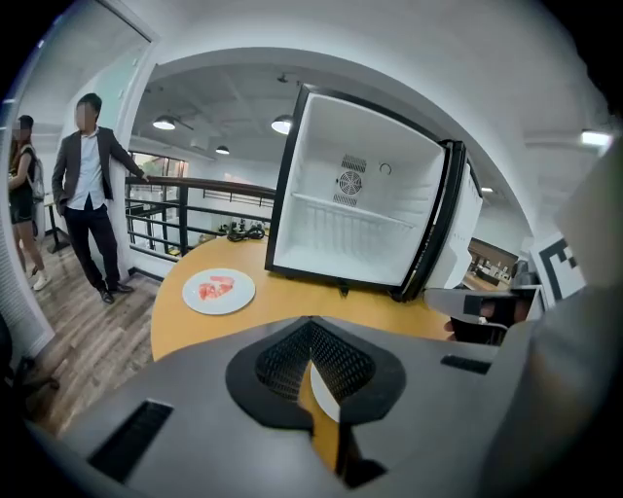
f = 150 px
Hey, which is nearer the camera, point (349, 307) or point (189, 302)?
Point (189, 302)
What's the depth of point (376, 177) in this frame?
18.9 in
Please verify whether the lens is less than 10 in from point (399, 225).
No
I need to know: is point (443, 274) nearer the camera than point (367, 258) is?
Yes
Check: point (422, 194) nearer than 6 in to camera?
No
